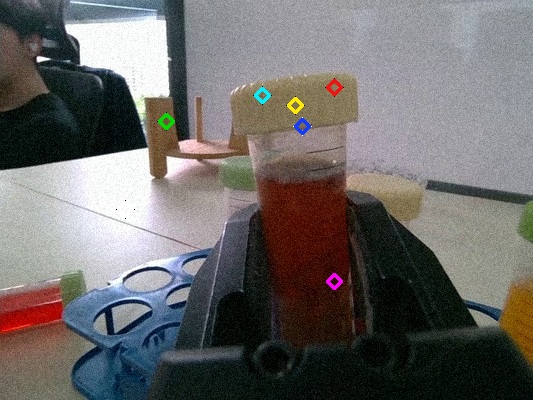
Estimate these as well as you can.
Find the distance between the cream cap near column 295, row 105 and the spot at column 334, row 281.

4.6cm

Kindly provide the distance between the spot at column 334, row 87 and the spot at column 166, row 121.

54.4cm

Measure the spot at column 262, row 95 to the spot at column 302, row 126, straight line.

1.1cm

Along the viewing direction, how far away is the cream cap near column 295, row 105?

7.2cm

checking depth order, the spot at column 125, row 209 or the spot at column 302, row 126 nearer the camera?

The spot at column 302, row 126

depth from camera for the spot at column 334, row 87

7.3cm

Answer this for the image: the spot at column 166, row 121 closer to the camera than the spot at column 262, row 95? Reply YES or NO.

NO

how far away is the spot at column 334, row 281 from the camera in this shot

8.6cm

